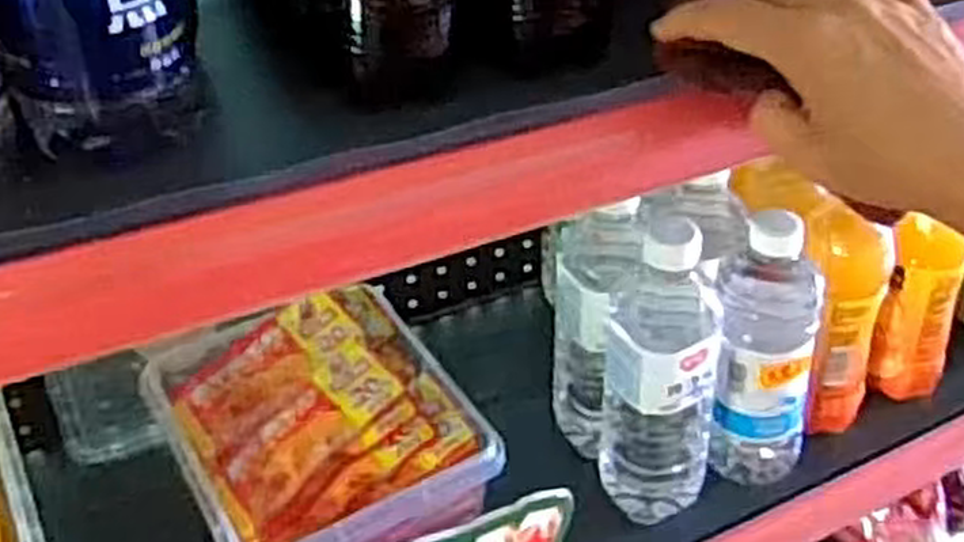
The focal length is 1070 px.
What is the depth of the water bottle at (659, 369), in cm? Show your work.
Edge pixels: (673, 214), (649, 525)
Actual size: about 19.0 cm
Size in the image = sqrt((673 - 649)^2 + (525 - 214)^2) = 312 px
Depth = focal length * actual size / size in the image = 1070 * 19.0 / 312 = 65.2 cm
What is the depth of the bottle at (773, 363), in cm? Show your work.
Edge pixels: (774, 210), (760, 484)
Actual size: about 17.5 cm
Size in the image = sqrt((774 - 760)^2 + (484 - 210)^2) = 274 px
Depth = focal length * actual size / size in the image = 1070 * 17.5 / 274 = 68.3 cm
